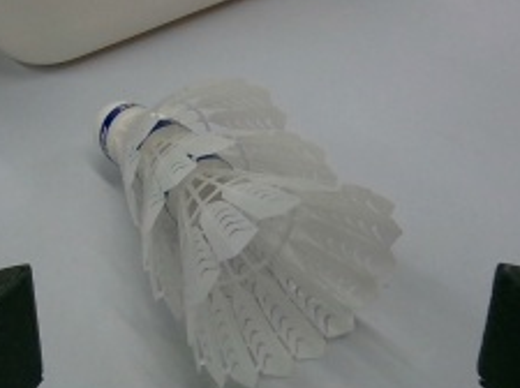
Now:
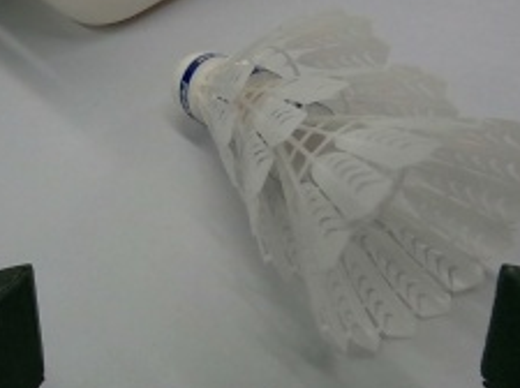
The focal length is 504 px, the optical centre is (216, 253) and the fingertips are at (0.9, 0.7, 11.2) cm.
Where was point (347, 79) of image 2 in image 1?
[235, 139]
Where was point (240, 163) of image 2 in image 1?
[142, 204]
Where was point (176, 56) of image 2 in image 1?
[103, 102]
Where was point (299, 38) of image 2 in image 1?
[208, 98]
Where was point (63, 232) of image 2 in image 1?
out of view
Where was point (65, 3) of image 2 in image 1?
[5, 40]
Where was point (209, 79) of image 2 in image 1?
[126, 126]
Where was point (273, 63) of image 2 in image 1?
[187, 118]
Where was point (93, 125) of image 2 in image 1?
[15, 157]
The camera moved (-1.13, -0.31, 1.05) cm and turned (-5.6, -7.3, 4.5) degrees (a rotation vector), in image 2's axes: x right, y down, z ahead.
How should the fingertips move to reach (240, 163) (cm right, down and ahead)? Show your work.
Same point in image 1: (142, 204)
Lens distortion: small
Corrected for the turn = (142, 204) rotated by (5.6, 7.3, -4.5) degrees = (201, 158)
Parallax in x = 201 - 240 = -39 px
Pixels from centre = 201 - 216 = -15 px
Depth = (focal length * move right - pixels from centre * move ahead) / parallax = (504 * (-1.13) - (-15) * 1.05) / (-39) = (-569.52 - (-15.75)) / (-39) = -553.77 / (-39) = 14.2 cm
Right of the camera = (x - centre x) * depth / focal length = (240 - 216) * 14.2 / 504 = 0.7 cm
Down from the camera = (y - centre y) * depth / focal length = (163 - 253) * 14.2 / 504 = -2.5 cm
From the fingertips = (right, down, depth) - fingertips = (0.7, -2.5, 14.2) - (0.9, 0.7, 11.2) = (-0.2, -3.2, 3.0) cm
Between the fingers? no
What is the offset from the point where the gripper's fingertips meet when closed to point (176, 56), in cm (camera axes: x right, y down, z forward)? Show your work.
Same point in image 1: (103, 102)
Lens distortion: small, but the parallax is too slight for a reliable depth
Depth by eye ~ 23.3 cm
Right of the camera = (x - centre x) * depth / focal length = (176 - 216) * 23.3 / 504 = -1.8 cm
Down from the camera = (y - centre y) * depth / focal length = (56 - 253) * 23.3 / 504 = -9.1 cm
From the fingertips = (right, down, depth) - fingertips = (-1.8, -9.1, 23.3) - (0.9, 0.7, 11.2) = (-2.7, -9.8, 12.1) cm
Between the fingers? no
